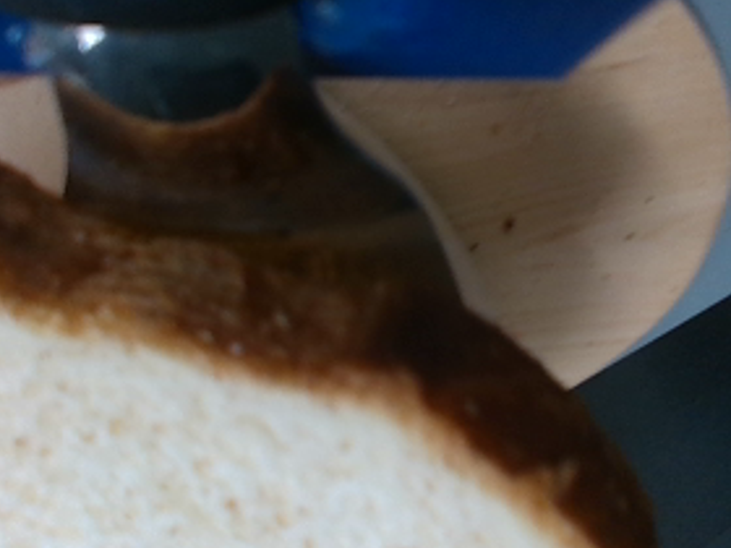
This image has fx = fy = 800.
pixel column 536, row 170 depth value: 15 cm
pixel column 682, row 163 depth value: 15 cm
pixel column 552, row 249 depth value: 15 cm
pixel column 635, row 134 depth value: 14 cm
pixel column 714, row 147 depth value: 14 cm
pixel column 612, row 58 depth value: 13 cm
